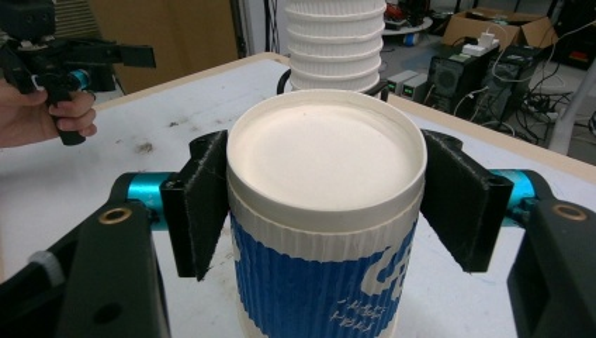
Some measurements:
Depth-wise, the point at column 315, row 26 or the point at column 236, row 228: which comes first?
A. the point at column 315, row 26
B. the point at column 236, row 228

B.

Depth-wise, the point at column 485, row 199 or the point at column 218, row 297: which comes first?
A. the point at column 485, row 199
B. the point at column 218, row 297

A.

Depth-wise, the point at column 328, row 235 or the point at column 435, row 242: which comes first?
A. the point at column 435, row 242
B. the point at column 328, row 235

B.

Estimate the camera's range to the point at column 404, row 311.
A. 9.1 inches
B. 16.0 inches

A.

Any idea how far the point at column 435, row 242 is from the point at column 404, row 311?
A. 3.0 inches
B. 1.3 inches
C. 2.0 inches

A.

